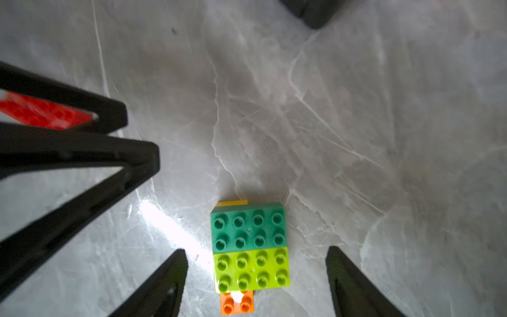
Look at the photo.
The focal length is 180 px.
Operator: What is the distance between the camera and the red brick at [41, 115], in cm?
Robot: That's 16.4 cm.
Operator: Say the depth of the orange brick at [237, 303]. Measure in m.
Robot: Approximately 0.164 m.
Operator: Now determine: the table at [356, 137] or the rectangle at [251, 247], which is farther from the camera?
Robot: The table sits farther back.
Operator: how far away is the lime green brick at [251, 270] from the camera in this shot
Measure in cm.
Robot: Around 15.0 cm.
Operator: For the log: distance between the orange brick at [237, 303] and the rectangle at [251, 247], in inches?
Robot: roughly 2.3 in
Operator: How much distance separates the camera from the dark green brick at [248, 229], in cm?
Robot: Around 15.1 cm.
